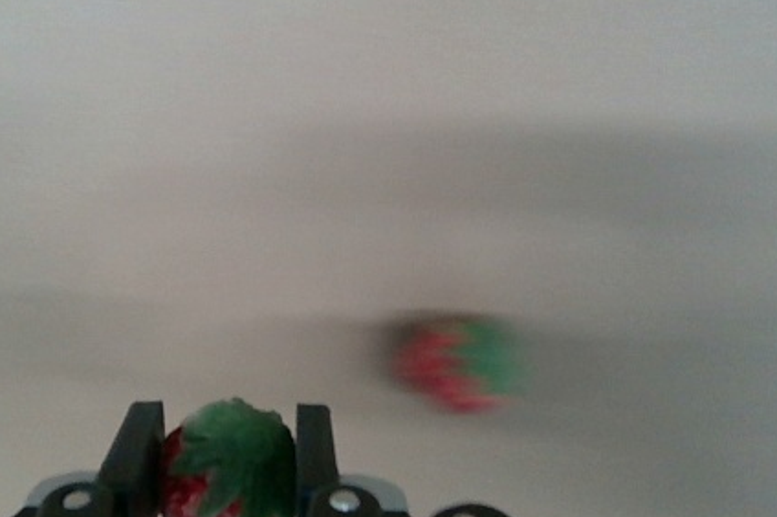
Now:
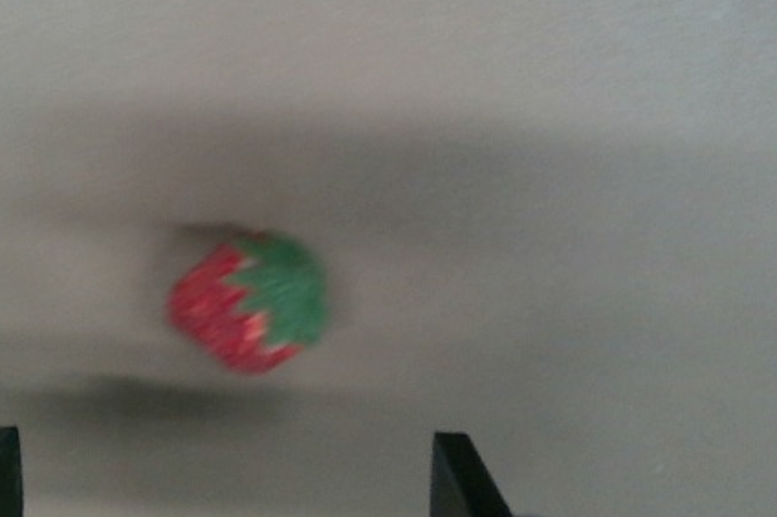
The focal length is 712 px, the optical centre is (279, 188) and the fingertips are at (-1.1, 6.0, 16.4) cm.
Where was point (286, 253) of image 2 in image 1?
[486, 331]
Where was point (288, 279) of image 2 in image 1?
[491, 350]
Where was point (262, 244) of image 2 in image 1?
[466, 325]
